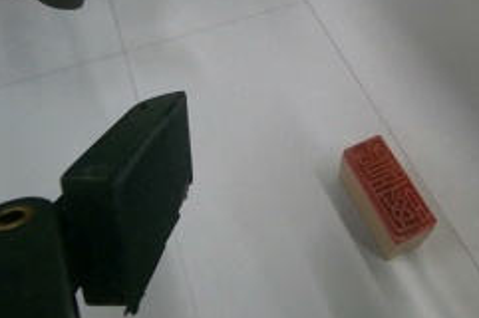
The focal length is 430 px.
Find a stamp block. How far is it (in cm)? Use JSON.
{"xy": [386, 195], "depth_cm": 14.0}
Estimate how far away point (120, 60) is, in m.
0.20
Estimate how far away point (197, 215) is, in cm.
15.8
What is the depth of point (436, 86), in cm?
19.5
